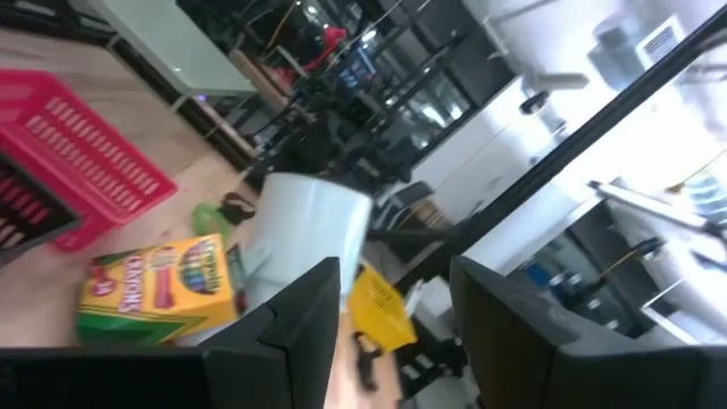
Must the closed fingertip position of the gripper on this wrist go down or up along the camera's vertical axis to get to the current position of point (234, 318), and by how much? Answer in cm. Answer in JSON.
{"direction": "down", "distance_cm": 6.7}

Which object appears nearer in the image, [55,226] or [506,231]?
[55,226]

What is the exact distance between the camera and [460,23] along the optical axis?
459.0 cm

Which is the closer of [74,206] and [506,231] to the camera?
[74,206]

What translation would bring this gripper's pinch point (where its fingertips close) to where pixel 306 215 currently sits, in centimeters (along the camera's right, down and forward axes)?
(-6.1, -1.3, 20.8)

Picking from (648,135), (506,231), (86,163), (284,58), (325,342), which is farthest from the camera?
(506,231)

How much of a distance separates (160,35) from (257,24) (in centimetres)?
416.5

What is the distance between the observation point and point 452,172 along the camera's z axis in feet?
15.887

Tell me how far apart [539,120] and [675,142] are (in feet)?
6.151

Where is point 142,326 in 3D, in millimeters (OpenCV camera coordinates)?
(-156, 82, 254)

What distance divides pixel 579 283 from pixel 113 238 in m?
4.982

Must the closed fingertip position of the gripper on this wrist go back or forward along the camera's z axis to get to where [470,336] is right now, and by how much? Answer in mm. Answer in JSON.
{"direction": "back", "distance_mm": 20}

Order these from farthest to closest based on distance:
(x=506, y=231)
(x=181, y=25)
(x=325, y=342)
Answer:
1. (x=506, y=231)
2. (x=181, y=25)
3. (x=325, y=342)

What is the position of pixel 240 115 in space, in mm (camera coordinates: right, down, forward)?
(-988, -731, 2889)

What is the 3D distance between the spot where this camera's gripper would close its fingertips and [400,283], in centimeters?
73.2

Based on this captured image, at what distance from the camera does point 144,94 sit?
2.014ft

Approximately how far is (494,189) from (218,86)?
4.791 metres

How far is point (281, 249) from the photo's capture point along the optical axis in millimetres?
312

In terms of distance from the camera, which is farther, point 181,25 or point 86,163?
point 181,25

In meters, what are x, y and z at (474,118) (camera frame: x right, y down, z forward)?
(1.398, -1.154, 4.741)

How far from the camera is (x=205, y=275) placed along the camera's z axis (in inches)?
11.24

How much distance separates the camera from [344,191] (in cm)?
33.0

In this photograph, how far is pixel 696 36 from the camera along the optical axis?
2.310 ft

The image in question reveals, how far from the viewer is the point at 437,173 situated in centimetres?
484.4

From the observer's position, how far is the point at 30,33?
1.529 ft

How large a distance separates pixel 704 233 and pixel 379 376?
3644 millimetres

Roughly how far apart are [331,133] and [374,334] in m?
0.355
